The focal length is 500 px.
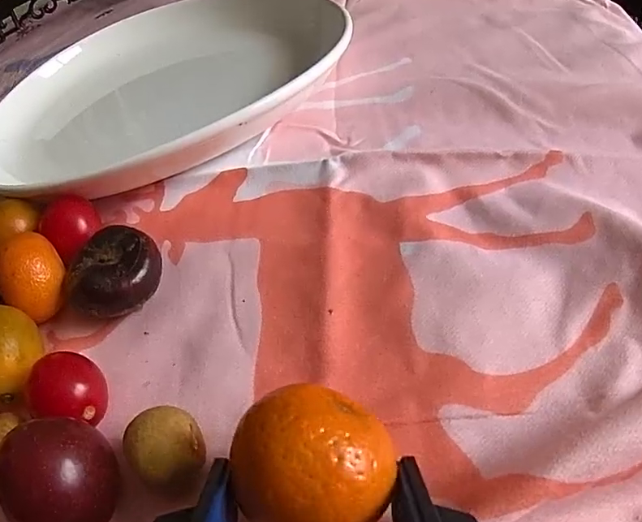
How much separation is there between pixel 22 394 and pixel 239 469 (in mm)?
107

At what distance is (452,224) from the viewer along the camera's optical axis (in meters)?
0.189

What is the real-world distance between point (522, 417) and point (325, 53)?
21.8 centimetres

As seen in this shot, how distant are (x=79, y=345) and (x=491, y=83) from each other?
0.247 metres

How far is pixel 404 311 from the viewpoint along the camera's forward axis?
165 millimetres

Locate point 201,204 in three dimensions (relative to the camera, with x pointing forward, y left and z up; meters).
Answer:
(0.225, 0.054, 0.027)

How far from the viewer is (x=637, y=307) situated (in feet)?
0.483

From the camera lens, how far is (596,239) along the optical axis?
0.558 ft

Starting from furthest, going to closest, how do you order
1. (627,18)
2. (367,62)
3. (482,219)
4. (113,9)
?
(113,9)
(627,18)
(367,62)
(482,219)

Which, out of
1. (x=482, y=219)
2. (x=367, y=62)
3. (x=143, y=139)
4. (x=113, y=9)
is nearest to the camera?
(x=482, y=219)

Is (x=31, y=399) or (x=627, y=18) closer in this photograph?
(x=31, y=399)

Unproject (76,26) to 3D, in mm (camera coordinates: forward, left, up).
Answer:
(553, 315, 324)

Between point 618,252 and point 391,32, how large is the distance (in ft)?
0.772

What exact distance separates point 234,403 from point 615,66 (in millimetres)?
295

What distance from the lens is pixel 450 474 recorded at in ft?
0.409

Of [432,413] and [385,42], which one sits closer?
[432,413]

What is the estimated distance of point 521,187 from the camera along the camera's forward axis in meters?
0.198

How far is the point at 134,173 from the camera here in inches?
8.21

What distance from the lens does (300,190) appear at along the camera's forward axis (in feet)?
0.716

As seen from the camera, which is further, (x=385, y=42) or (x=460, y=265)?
(x=385, y=42)

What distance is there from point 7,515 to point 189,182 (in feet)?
0.550

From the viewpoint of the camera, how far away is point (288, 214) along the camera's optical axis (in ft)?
0.686

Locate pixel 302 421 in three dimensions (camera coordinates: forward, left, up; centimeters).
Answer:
(10.4, 0.4, -3.5)
